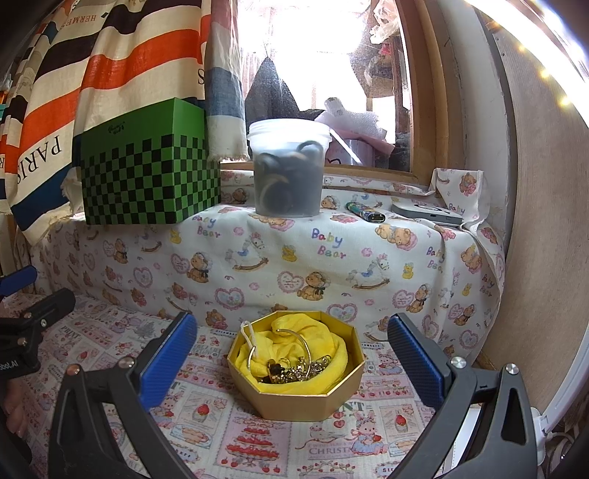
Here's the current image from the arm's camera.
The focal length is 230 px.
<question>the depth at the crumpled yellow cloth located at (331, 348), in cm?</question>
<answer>21.4 centimetres, roughly.</answer>
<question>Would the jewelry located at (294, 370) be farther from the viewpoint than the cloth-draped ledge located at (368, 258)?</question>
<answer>no</answer>
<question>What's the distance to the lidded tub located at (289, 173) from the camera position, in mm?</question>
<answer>I'd say 224 millimetres.</answer>
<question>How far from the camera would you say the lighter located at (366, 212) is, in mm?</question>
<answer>242 millimetres or so.</answer>
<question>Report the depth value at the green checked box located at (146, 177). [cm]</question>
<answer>About 19.2 centimetres from the camera.</answer>
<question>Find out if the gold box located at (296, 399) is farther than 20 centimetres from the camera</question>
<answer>no</answer>
